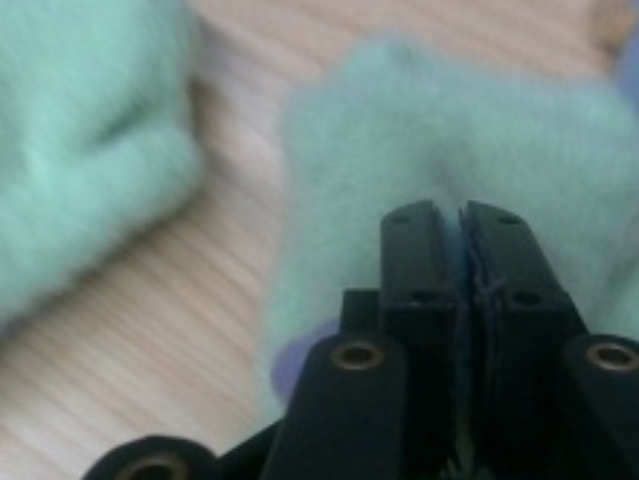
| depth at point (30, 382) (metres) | 0.128 |
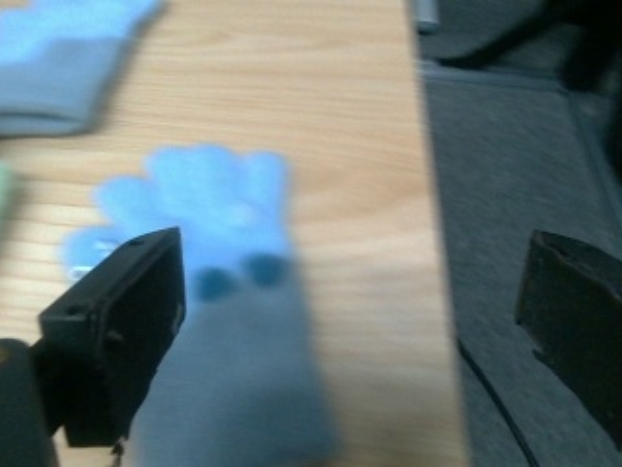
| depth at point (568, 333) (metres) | 0.079 |
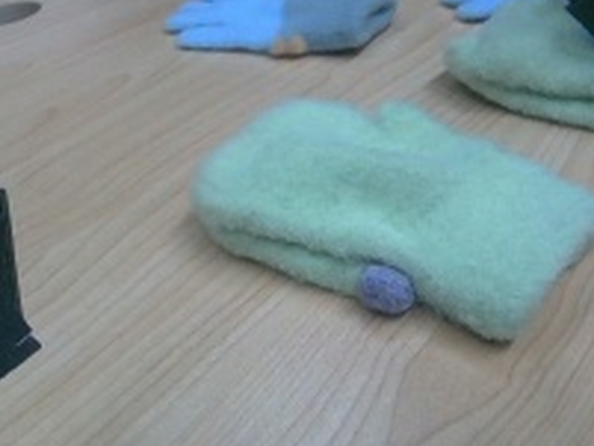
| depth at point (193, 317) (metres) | 0.184 |
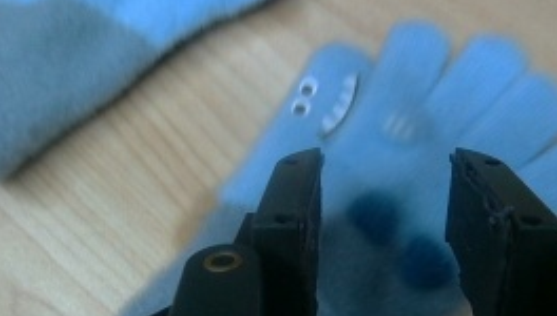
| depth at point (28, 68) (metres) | 0.144 |
